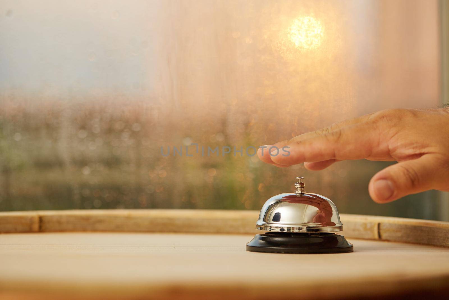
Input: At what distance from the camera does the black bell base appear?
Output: 48.6cm
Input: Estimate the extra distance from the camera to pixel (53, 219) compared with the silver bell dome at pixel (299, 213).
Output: 21.3cm
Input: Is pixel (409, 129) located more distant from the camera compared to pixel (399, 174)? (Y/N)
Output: Y
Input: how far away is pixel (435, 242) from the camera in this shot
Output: 58.5cm
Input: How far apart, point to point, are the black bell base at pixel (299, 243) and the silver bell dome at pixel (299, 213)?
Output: 2.7cm
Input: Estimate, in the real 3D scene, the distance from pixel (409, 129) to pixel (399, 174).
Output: 8.2cm
